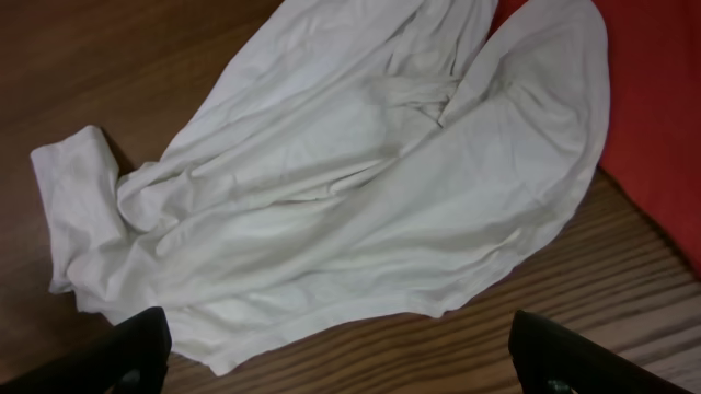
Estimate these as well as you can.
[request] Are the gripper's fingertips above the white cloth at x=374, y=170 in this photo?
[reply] No.
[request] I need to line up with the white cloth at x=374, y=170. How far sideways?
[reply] 0.023 m right.
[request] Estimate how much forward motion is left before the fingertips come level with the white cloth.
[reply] 0.229 m.
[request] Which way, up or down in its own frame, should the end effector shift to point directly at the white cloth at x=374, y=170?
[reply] Down.
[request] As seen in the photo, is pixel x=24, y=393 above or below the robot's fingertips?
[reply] Below.
